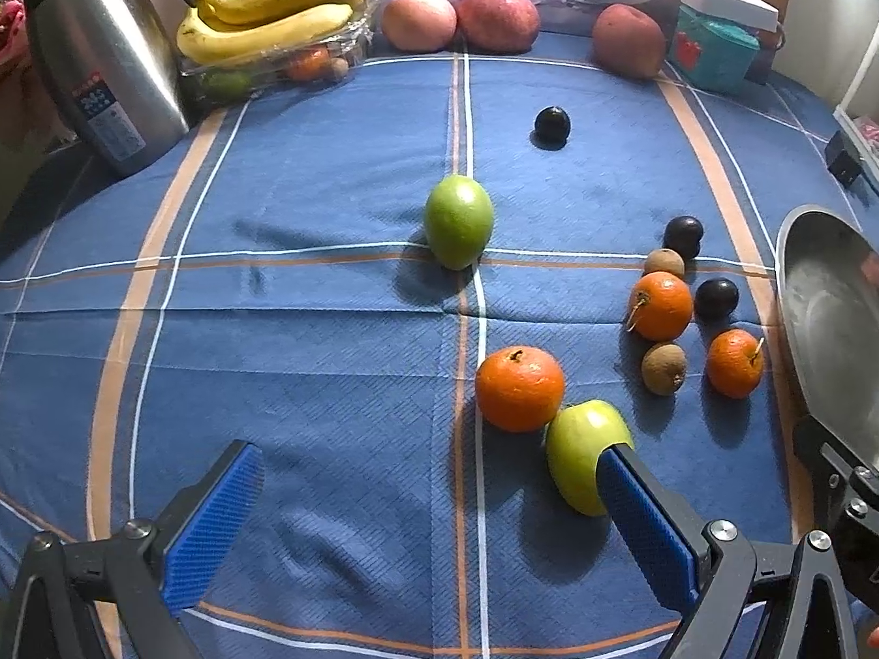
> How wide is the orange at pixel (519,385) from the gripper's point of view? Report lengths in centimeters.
4
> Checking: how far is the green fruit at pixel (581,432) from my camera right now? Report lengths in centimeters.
15
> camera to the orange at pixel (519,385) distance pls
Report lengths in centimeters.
16
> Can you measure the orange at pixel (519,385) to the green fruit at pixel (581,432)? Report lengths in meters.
0.03
